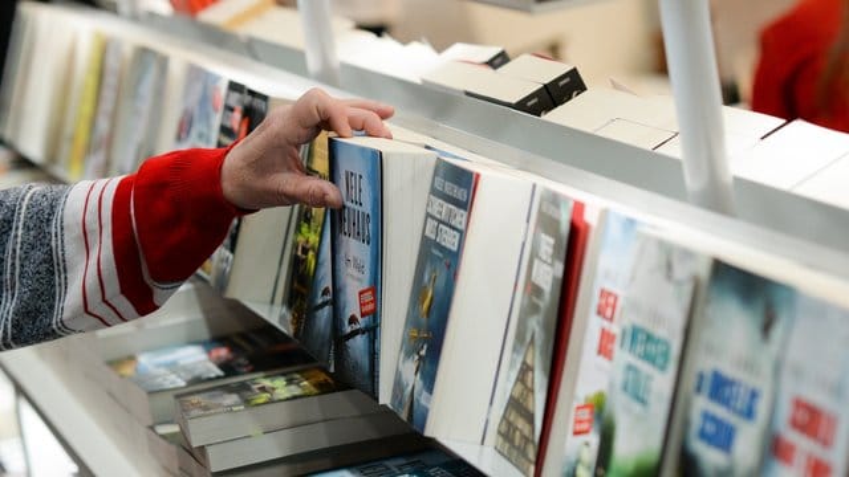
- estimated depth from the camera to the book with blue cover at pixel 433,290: 1.369 m.
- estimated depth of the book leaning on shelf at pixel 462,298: 1.344 m.
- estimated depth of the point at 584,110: 1.435 m.
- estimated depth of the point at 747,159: 1.296 m.
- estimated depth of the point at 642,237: 1.188 m.
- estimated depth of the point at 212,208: 1.504 m.
